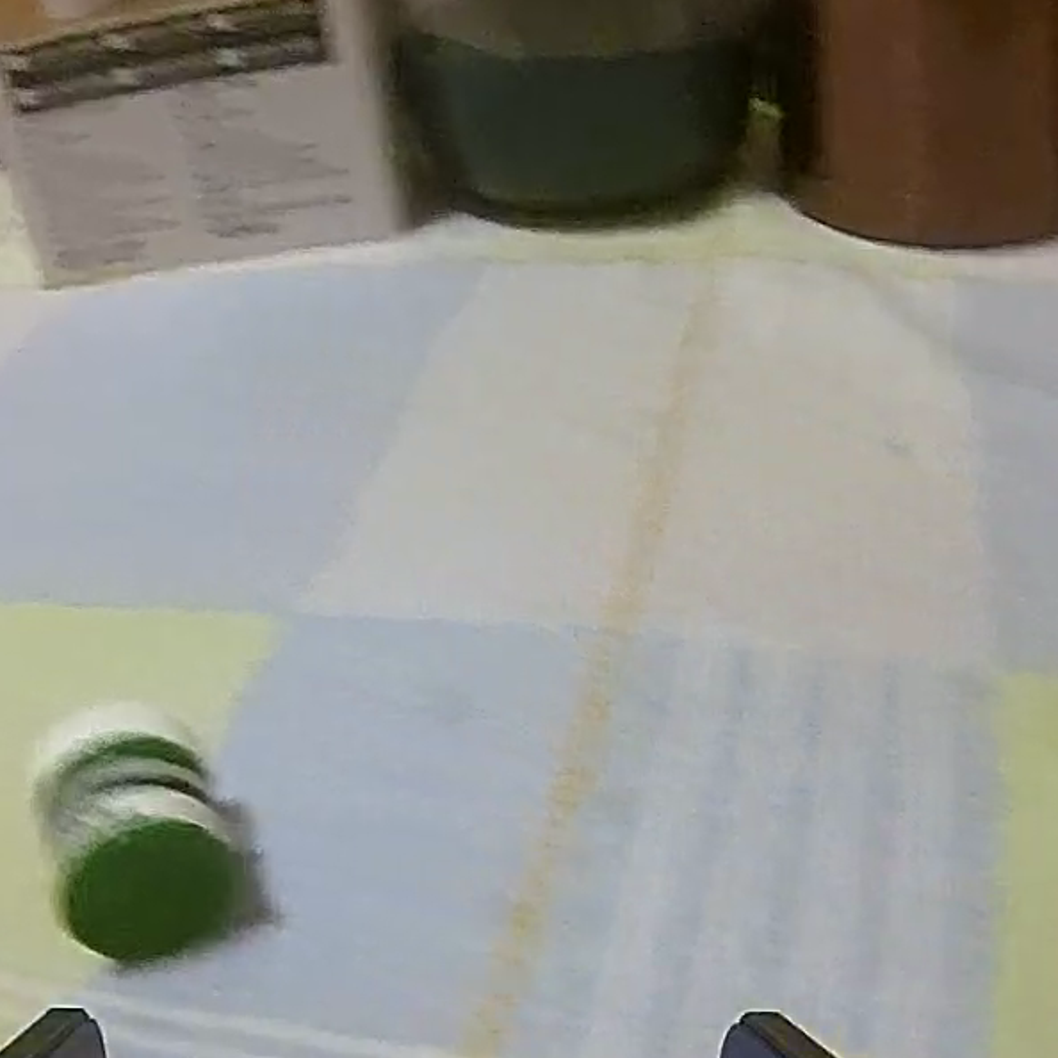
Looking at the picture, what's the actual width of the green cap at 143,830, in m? Something like 0.029 m.
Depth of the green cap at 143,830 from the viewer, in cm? It's roughly 20.6 cm from the lens.
